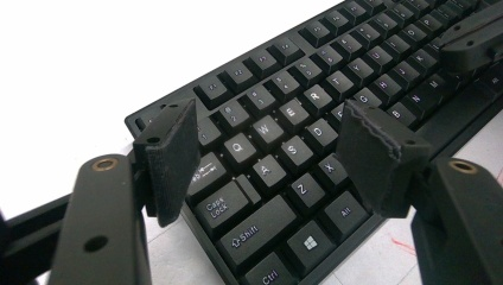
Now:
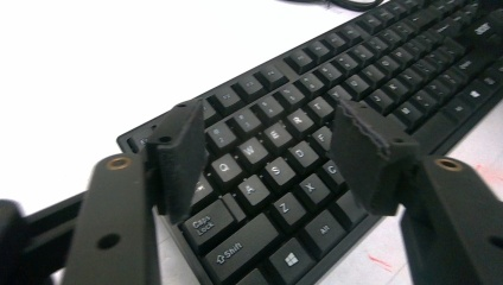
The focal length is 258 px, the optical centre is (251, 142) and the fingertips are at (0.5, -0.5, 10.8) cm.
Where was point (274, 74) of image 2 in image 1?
[289, 47]
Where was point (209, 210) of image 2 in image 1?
[222, 192]
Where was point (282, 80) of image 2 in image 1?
[298, 53]
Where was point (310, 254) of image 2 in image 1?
[330, 238]
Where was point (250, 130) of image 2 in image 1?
[265, 107]
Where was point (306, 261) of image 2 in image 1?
[326, 245]
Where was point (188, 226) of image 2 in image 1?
[200, 209]
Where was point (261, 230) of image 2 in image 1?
[278, 213]
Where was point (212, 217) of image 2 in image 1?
[226, 200]
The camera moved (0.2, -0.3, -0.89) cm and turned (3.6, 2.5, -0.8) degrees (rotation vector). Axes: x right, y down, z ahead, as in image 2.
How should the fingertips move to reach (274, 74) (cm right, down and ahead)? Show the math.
Same point in image 1: (289, 47)
Lens distortion: small
Corrected for the turn = (289, 47) rotated by (-3.6, -2.5, 0.8) degrees = (278, 66)
Parallax in y = 66 - 74 = -8 px, too small to triangulate
Estimated depth ≈ 18.1 cm
Right of the camera = (x - centre x) · depth / focal length = (274 - 251) · 18.1 / 258 = 1.6 cm
Down from the camera = (y - centre y) · depth / focal length = (74 - 142) · 18.1 / 258 = -4.8 cm
From the fingertips = (right, down, depth) - fingertips = (1.6, -4.8, 18.1) - (0.5, -0.5, 10.8) = (1.1, -4.3, 7.3) cm
If I closed now, would that point be between the fingertips? no
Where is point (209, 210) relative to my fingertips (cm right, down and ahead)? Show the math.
Same point in image 1: (222, 192)
Lens distortion: small
Corrected for the turn = (222, 192) rotated by (-3.6, -2.5, 0.8) degrees = (209, 209)
Parallax in y = 209 - 210 = -1 px, too small to triangulate
Estimated depth ≈ 13.2 cm
Right of the camera = (x - centre x) · depth / focal length = (209 - 251) · 13.2 / 258 = -2.1 cm
Down from the camera = (y - centre y) · depth / focal length = (210 - 142) · 13.2 / 258 = 3.5 cm
From the fingertips = (right, down, depth) - fingertips = (-2.1, 3.5, 13.2) - (0.5, -0.5, 10.8) = (-2.6, 4.0, 2.4) cm
If I closed now, would that point be between the fingertips? no
